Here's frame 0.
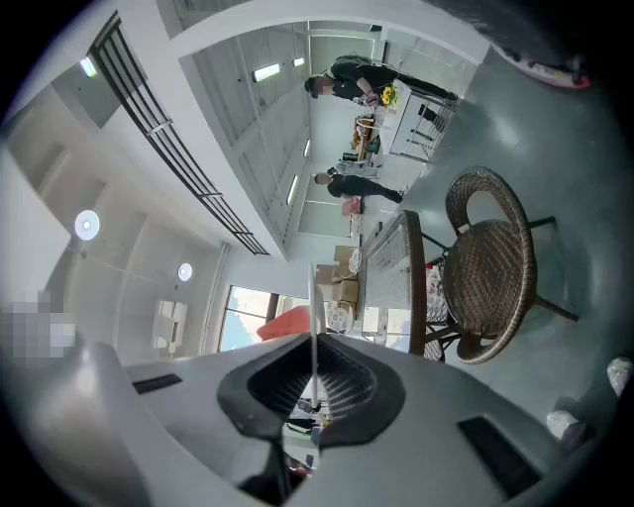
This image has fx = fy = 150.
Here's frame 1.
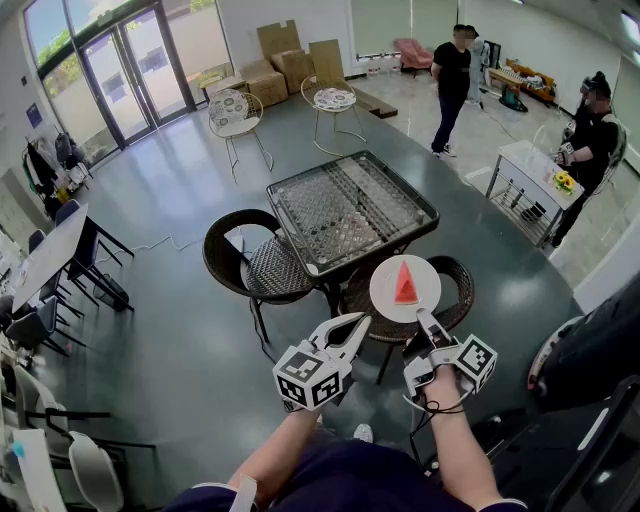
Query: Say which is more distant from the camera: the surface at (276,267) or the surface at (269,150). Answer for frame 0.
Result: surface at (276,267)
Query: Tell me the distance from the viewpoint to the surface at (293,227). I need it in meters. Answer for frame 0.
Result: 5.24
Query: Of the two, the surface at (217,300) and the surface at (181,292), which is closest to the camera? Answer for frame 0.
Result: surface at (181,292)
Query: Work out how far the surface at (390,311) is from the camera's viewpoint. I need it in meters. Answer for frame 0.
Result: 0.60
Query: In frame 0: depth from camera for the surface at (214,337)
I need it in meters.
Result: 3.98
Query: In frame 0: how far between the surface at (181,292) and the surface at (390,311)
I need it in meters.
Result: 5.27
